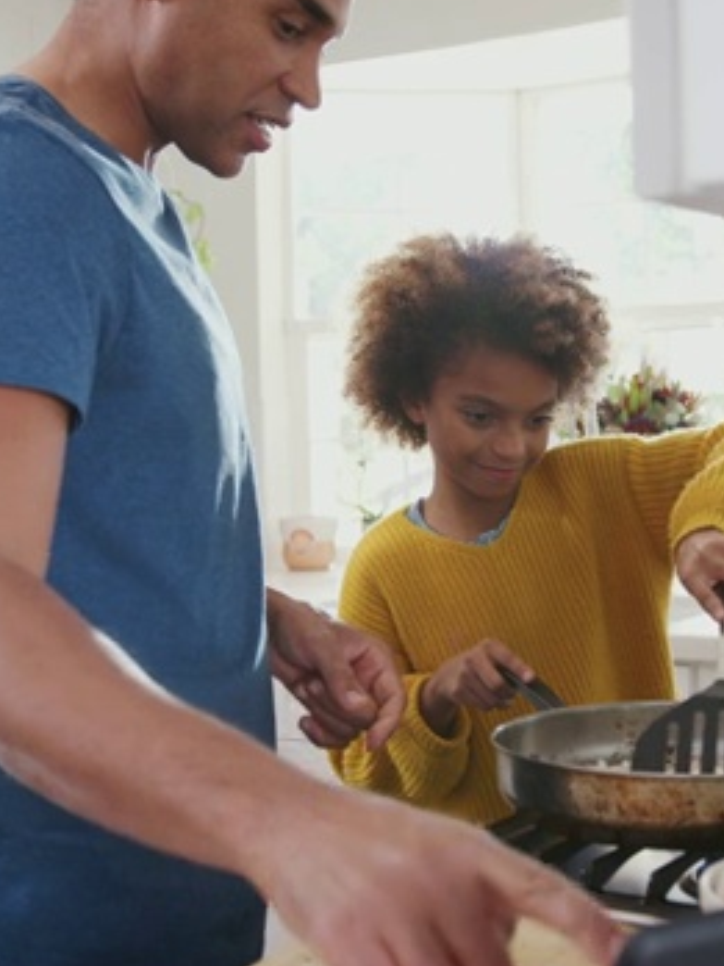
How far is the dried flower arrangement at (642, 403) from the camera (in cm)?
371.3
